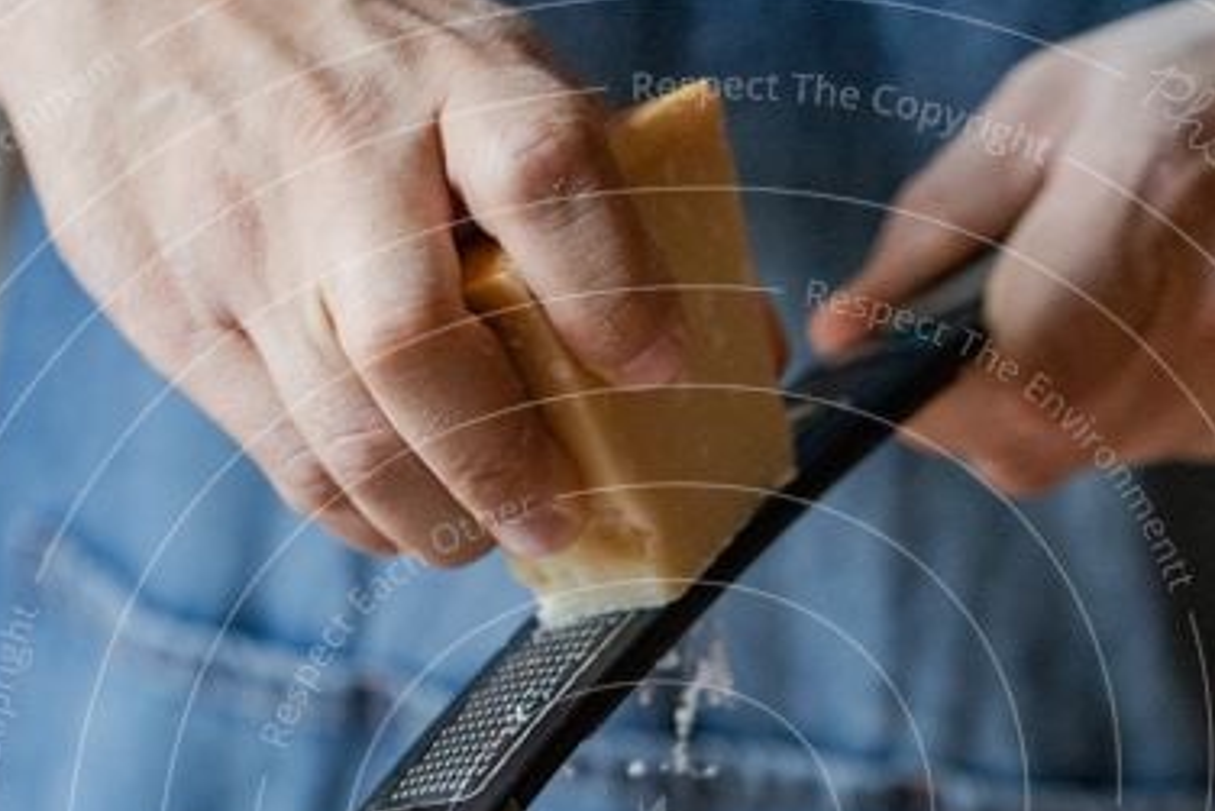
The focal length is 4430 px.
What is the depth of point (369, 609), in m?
1.23
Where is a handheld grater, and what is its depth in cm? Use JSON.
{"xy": [631, 644], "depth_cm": 95.0}
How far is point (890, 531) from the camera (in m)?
1.22
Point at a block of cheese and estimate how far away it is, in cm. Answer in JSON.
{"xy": [654, 431], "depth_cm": 95.9}
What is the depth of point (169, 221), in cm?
95.2
